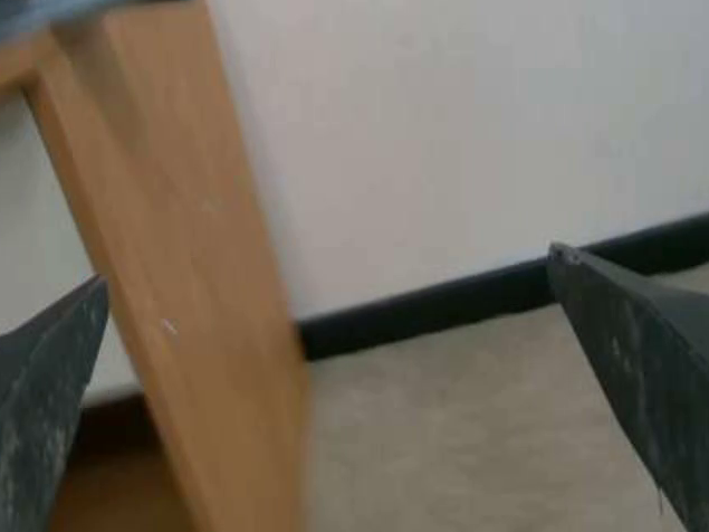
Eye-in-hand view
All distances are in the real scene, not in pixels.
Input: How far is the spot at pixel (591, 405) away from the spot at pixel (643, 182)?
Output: 9.4 inches
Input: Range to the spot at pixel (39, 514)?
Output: 3.6 inches
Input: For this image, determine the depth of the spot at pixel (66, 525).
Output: 22.3 inches
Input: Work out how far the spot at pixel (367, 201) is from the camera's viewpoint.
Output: 27.9 inches
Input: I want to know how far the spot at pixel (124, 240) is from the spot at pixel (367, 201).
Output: 16.6 inches
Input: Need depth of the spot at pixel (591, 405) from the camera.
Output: 24.8 inches
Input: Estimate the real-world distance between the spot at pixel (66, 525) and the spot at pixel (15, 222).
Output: 14.7 inches
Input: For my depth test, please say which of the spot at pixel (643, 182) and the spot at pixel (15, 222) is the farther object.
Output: the spot at pixel (643, 182)
